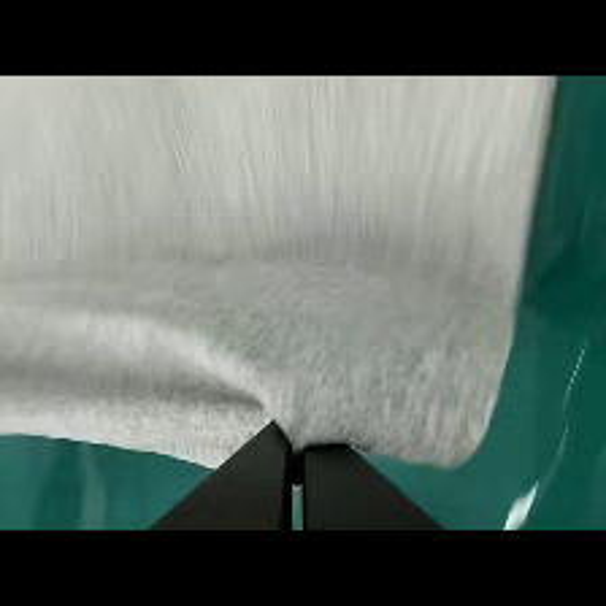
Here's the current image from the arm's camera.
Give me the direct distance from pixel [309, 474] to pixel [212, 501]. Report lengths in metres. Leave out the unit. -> 0.025
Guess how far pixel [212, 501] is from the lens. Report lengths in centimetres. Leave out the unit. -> 11.3
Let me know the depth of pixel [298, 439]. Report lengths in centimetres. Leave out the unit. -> 14.6
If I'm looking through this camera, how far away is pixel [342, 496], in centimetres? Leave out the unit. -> 11.5
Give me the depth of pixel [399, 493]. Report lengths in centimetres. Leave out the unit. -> 11.6
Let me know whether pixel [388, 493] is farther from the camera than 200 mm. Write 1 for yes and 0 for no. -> 0
